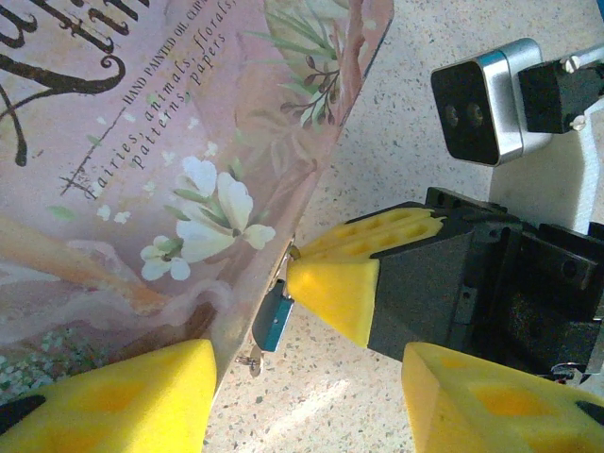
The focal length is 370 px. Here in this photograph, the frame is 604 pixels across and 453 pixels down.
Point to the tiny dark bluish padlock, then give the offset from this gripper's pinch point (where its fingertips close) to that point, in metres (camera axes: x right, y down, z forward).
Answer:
(274, 321), offset (-0.012, 0.003, 0.051)

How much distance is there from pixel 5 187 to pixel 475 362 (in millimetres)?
109

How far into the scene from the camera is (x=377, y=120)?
24.8 cm

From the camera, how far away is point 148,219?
0.308ft

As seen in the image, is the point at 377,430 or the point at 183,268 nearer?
the point at 183,268

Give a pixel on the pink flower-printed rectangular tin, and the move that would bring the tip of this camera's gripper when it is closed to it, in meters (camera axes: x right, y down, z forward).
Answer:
[170, 141], offset (-0.037, -0.057, 0.006)

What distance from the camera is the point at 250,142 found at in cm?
11.0

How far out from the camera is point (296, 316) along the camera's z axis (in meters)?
0.201

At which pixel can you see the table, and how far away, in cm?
(424,113), 26.9 cm

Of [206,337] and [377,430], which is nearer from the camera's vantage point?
[206,337]

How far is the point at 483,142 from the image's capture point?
0.135 metres

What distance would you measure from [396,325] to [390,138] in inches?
6.08

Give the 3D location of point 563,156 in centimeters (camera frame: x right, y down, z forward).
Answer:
(9.3, -2.5, 12.9)

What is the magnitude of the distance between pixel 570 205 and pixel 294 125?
10.2 centimetres

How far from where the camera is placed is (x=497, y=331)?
140mm

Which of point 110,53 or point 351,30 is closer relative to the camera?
point 110,53

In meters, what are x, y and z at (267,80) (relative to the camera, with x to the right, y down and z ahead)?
(-0.011, -0.046, 0.115)

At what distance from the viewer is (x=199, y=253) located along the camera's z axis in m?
0.100

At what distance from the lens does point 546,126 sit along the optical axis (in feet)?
0.404

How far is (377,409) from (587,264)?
0.149 m
